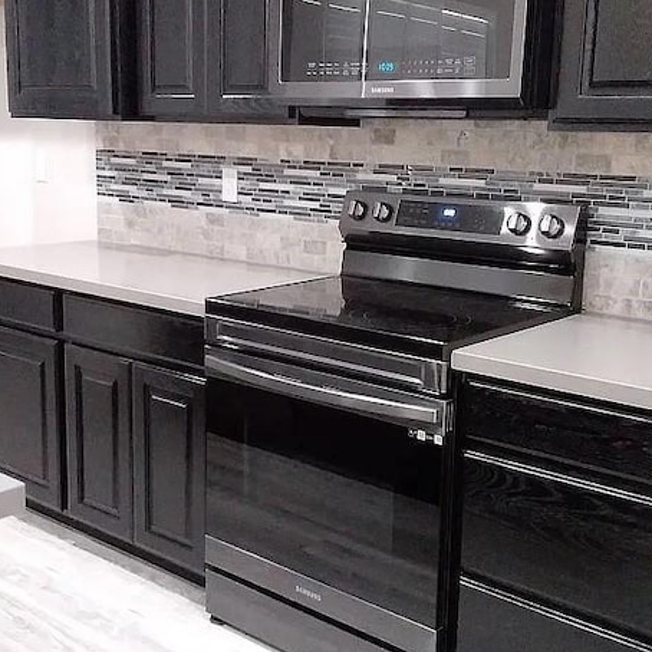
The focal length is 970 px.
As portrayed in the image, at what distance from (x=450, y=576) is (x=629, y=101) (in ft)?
3.66

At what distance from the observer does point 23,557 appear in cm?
305

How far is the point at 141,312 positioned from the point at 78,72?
919mm

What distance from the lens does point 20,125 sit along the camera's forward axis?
4033 millimetres

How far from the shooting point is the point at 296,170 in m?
3.11

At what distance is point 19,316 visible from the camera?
3.14 m

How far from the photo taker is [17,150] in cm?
407

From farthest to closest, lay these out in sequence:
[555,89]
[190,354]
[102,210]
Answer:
[102,210], [190,354], [555,89]

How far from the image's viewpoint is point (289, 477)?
7.93 feet

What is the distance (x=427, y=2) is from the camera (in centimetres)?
232

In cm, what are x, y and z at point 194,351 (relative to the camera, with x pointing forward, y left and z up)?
(263, 36, -7)

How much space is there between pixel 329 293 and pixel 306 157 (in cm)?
63

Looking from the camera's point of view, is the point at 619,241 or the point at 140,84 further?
the point at 140,84

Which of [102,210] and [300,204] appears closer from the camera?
[300,204]

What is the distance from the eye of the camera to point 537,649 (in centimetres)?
205

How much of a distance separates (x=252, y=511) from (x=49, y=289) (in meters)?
1.02

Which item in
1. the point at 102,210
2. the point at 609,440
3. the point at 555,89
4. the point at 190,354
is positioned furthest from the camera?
the point at 102,210

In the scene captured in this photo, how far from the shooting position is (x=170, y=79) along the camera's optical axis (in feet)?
9.80

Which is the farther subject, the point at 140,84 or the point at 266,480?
the point at 140,84

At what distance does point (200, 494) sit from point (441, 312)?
857 mm

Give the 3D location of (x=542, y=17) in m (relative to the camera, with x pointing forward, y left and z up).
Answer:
(2.18, -0.48, 0.69)

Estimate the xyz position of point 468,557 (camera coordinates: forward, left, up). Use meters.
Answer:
(2.14, -0.31, -0.51)

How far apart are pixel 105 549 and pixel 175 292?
959mm
